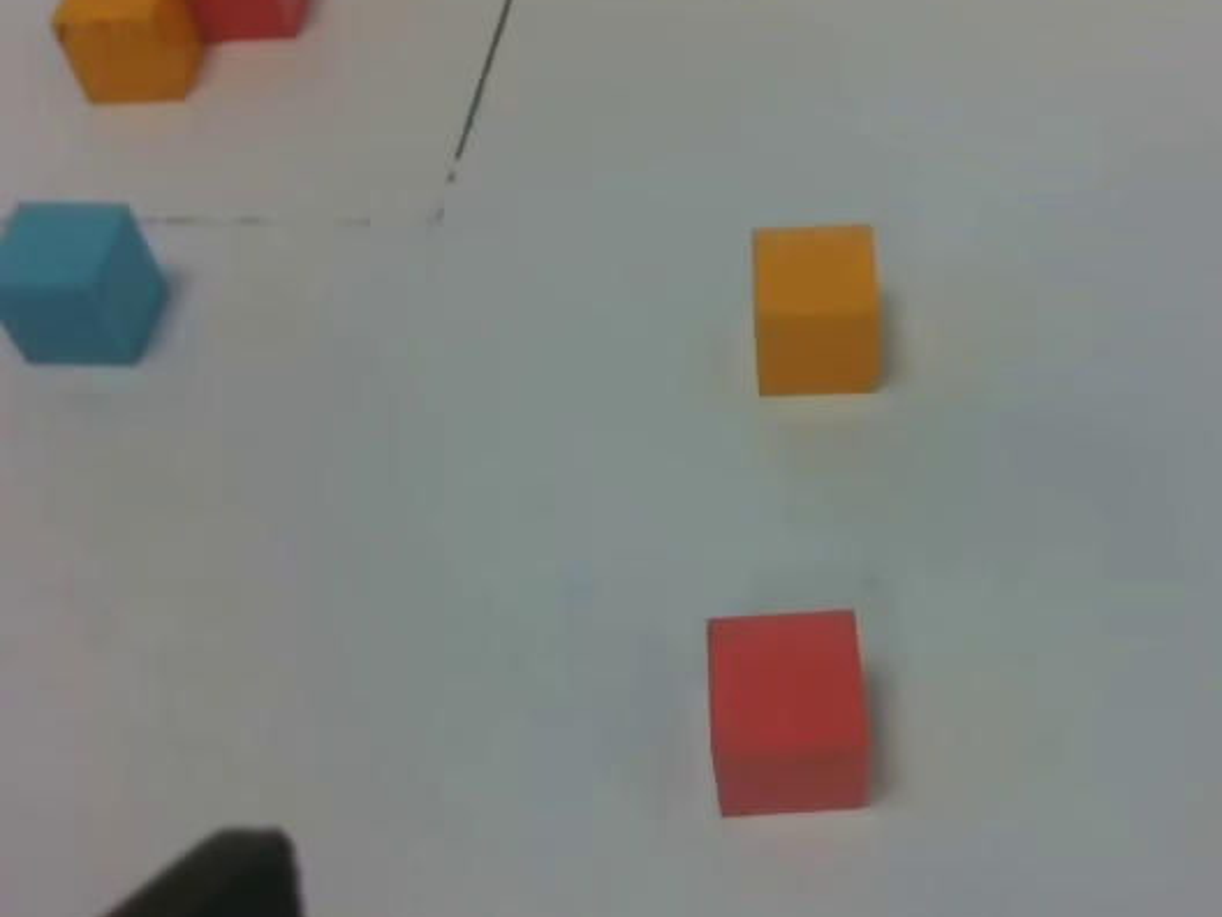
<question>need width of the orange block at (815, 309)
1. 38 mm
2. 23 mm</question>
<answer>1. 38 mm</answer>
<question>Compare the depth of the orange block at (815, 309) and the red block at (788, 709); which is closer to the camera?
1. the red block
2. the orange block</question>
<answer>1. the red block</answer>
